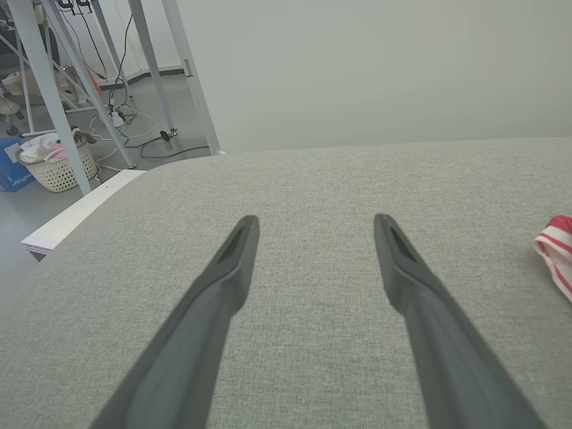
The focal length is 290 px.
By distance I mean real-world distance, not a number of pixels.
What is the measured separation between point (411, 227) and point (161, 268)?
0.22m

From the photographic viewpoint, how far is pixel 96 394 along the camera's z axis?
0.19 m

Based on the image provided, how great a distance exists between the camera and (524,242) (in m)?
0.21

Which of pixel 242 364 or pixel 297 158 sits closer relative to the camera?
pixel 242 364

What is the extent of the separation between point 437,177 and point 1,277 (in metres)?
1.24

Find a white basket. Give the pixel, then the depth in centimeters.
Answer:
[57, 170], 119.5 centimeters

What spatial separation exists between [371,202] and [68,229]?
732 millimetres

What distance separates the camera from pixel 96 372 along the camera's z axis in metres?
0.20

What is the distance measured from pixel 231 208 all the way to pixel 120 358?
163mm

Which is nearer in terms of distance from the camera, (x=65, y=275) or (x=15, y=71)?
(x=65, y=275)

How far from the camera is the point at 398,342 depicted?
17.7 centimetres

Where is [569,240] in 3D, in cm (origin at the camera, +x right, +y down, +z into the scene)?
(18.8, 1.8, 17.5)

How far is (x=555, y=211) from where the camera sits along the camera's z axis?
23.1 centimetres

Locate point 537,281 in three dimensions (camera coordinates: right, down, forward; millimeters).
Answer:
(173, 47, 187)

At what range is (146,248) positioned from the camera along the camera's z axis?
29.2cm

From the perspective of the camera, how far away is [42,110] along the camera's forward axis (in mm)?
2142

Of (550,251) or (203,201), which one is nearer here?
(550,251)

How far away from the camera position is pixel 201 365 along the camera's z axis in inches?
2.52
